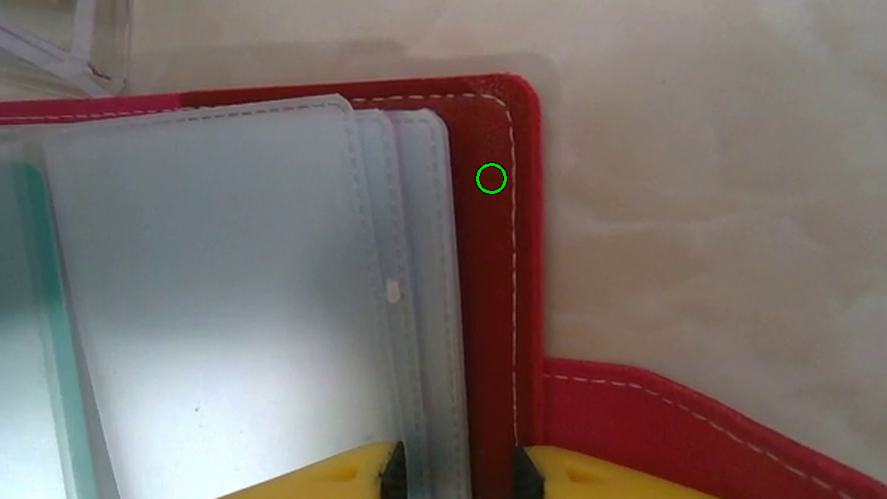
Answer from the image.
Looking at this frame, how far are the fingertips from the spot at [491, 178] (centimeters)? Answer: 4.6 cm
